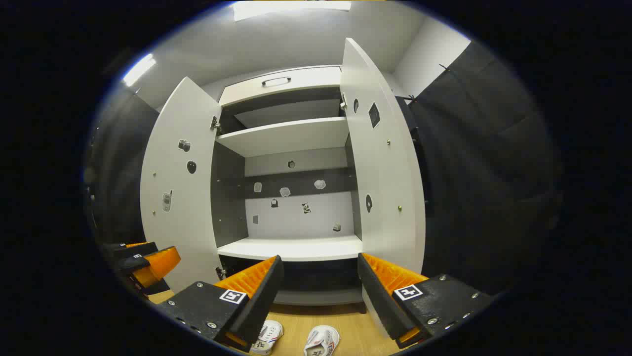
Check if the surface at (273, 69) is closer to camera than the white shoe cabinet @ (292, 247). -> no
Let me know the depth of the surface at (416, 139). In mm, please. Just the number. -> 833
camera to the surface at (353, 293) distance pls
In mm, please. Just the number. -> 398
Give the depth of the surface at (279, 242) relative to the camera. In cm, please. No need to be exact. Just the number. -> 58
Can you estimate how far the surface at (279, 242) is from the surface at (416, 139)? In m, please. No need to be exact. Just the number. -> 1.02
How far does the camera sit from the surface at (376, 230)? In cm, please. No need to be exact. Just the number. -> 27
